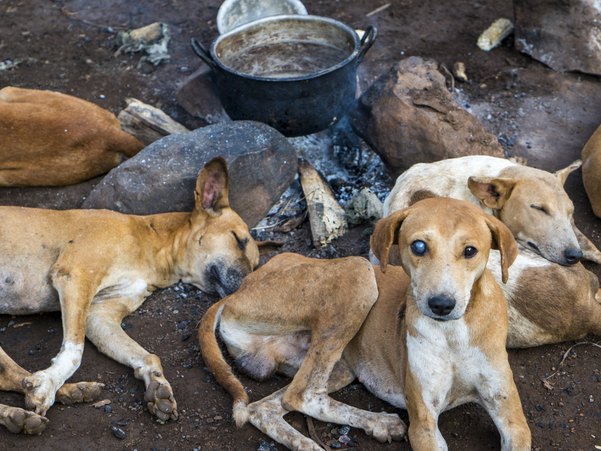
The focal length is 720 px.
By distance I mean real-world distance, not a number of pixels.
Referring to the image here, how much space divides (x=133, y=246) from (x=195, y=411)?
1333 mm

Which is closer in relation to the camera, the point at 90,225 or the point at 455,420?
the point at 455,420

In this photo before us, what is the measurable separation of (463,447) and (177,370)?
5.77 ft

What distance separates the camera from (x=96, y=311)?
186 inches

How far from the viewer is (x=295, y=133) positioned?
590 centimetres

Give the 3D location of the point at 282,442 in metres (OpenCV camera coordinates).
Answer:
(-0.09, 1.15, 3.80)

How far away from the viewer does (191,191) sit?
5356mm

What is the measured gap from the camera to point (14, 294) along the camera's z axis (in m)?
4.64

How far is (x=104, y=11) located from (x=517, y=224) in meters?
5.41

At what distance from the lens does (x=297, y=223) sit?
18.4ft

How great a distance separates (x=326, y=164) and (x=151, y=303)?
1.97 m

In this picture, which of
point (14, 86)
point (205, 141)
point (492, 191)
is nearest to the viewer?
point (492, 191)

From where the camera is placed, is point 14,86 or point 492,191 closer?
point 492,191

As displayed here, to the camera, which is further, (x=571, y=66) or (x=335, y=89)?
(x=571, y=66)

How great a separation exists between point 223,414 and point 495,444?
4.95 ft

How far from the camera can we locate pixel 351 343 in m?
4.19

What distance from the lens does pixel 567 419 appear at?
392 cm

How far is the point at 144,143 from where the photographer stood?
6.21 m

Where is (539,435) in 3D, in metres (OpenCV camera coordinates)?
(1.29, 1.13, 3.82)

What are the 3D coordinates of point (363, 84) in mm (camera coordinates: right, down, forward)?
(594, -1310, 6773)

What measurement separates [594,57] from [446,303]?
4.58 metres

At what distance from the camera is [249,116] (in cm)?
583

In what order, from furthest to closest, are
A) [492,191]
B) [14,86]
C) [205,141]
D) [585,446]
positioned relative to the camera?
[14,86]
[205,141]
[492,191]
[585,446]
